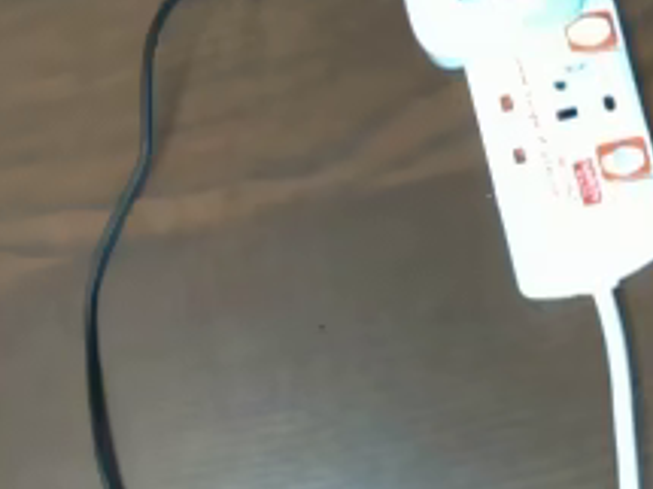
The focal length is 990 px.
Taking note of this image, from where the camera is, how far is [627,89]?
0.400m

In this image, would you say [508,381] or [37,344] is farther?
[37,344]

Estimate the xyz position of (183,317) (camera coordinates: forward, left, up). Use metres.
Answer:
(0.453, 0.065, -0.034)

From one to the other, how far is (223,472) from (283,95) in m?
0.172

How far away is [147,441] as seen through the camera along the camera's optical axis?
0.453 m

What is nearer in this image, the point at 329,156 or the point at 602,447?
the point at 602,447

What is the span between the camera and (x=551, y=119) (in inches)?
15.75

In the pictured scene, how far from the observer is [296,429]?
438 millimetres

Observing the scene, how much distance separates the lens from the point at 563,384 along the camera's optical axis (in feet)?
1.360

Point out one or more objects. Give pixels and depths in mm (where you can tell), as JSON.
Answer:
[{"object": "socket", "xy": [551, 80], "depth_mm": 401}, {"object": "cable", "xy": [98, 353]}]

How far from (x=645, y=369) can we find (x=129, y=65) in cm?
27.0

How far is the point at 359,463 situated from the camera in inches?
16.98

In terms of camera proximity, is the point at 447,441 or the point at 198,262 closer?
the point at 447,441

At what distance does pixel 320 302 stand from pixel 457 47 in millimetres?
129

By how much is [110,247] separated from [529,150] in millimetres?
197

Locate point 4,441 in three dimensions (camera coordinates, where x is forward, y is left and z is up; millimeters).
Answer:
(468, 152, -94)

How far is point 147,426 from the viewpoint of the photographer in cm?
45.4

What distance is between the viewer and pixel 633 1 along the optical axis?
0.421 meters
